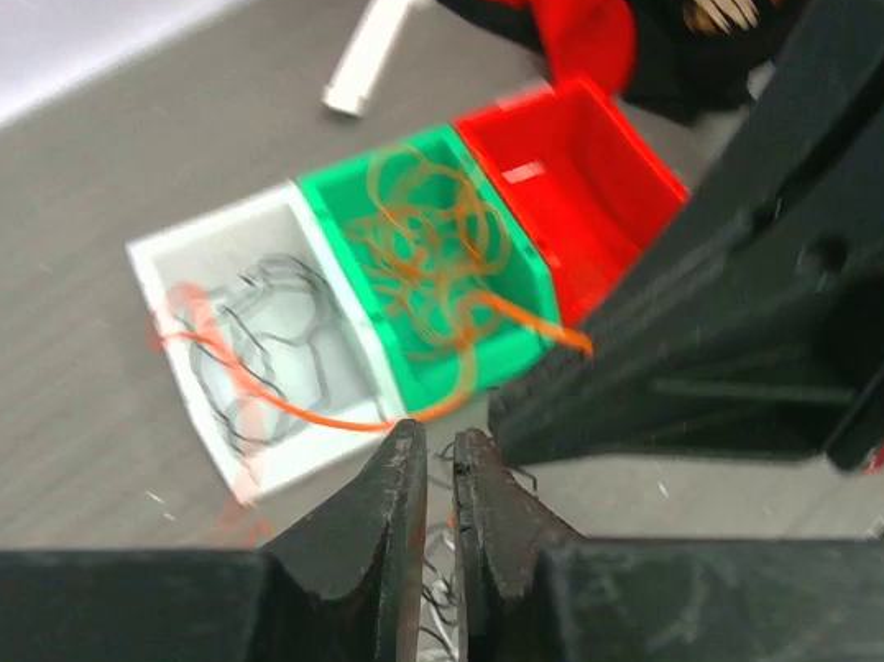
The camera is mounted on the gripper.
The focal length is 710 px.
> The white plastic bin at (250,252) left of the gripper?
yes
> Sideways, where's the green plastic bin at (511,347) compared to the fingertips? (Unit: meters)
0.047 meters to the right
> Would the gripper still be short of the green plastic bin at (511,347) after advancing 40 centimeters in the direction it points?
no
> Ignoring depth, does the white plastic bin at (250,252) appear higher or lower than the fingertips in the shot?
higher
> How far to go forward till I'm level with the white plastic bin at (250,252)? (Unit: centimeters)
30.1 centimeters
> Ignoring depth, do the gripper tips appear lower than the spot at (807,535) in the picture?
no
